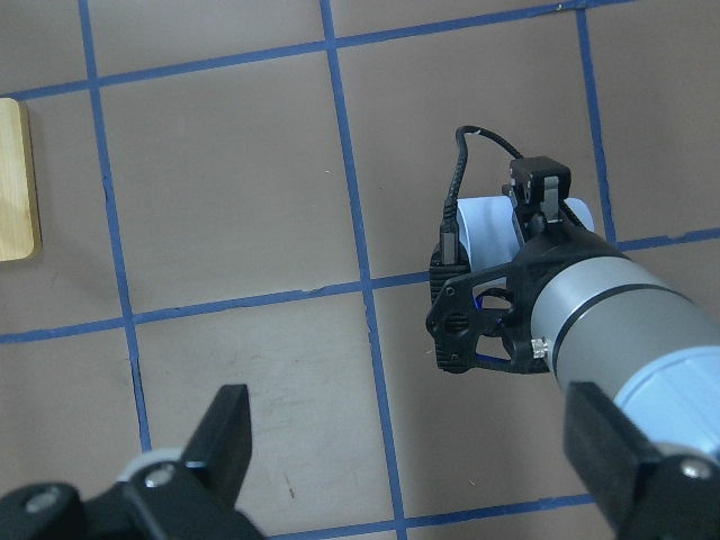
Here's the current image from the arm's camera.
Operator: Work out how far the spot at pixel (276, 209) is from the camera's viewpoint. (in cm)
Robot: 51.5 centimeters
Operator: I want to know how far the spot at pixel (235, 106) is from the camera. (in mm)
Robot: 515 millimeters
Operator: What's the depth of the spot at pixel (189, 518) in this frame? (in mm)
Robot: 83 millimeters
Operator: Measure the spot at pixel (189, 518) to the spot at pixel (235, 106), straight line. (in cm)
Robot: 48.6 centimeters
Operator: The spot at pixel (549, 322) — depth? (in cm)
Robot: 27.6 centimeters
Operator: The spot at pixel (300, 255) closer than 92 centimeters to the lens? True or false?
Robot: true
